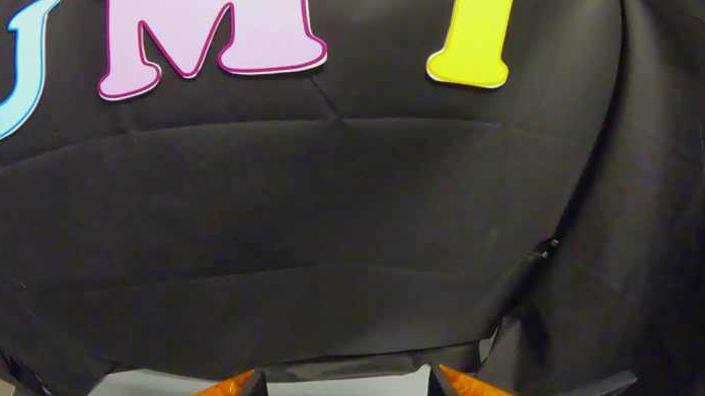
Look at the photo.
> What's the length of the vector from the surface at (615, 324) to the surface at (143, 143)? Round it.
1.01 m
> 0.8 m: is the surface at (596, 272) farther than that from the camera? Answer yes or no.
no
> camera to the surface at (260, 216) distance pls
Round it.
0.55 m
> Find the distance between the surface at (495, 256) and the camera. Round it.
0.68 m
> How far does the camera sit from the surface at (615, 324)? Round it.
0.49 m
